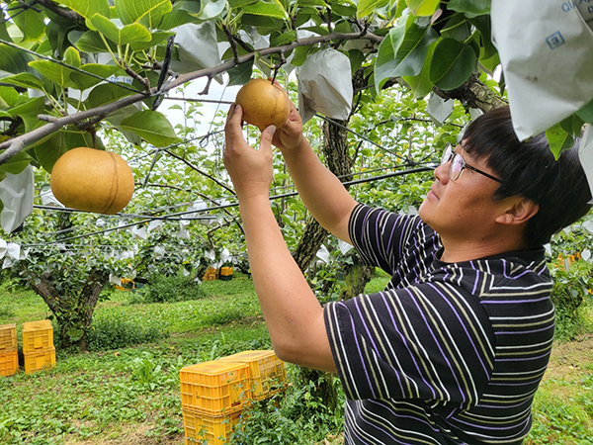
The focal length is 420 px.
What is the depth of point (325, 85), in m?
1.205
